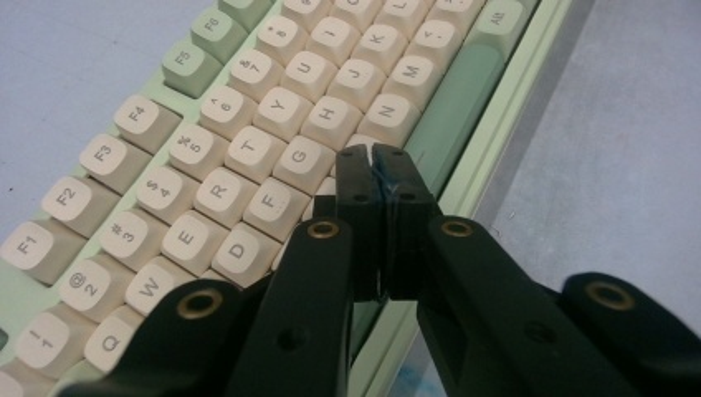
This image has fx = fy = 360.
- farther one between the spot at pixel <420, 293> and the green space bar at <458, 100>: The green space bar at <458, 100>.
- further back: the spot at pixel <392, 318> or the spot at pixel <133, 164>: The spot at pixel <133, 164>.
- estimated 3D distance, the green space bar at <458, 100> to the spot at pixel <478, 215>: 4.3 cm.
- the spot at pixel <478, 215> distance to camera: 13.5 cm.
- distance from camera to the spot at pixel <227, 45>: 14.7 cm.
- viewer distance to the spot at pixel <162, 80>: 15.0 cm.
